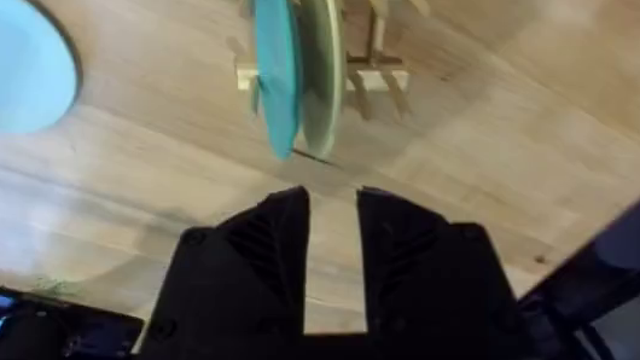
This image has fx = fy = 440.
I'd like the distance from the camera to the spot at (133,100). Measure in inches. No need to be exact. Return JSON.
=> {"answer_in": 13}
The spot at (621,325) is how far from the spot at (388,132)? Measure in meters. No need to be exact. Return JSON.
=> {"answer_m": 2.26}
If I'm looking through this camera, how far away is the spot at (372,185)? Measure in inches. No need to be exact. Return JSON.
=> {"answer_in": 16}
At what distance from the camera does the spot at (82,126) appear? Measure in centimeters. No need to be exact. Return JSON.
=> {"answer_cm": 35}
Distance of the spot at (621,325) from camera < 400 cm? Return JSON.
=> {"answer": true}
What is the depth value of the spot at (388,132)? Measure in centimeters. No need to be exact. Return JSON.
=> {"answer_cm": 37}
